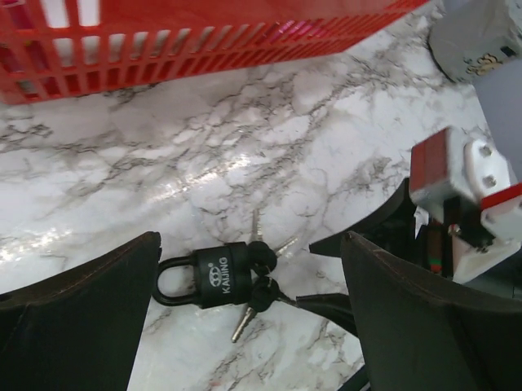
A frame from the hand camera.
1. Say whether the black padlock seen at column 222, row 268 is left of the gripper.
Yes.
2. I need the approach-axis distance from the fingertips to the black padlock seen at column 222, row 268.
~0.053 meters.
